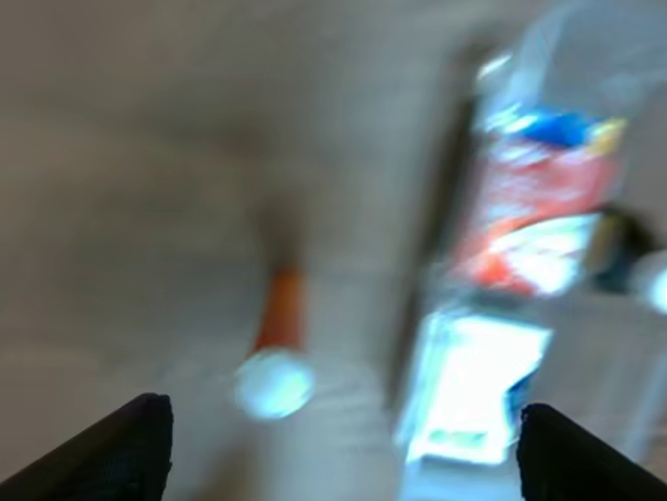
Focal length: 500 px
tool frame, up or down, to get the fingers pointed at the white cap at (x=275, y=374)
down

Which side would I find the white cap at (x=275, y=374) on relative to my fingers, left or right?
left

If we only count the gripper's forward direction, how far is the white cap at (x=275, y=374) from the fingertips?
4.1 in

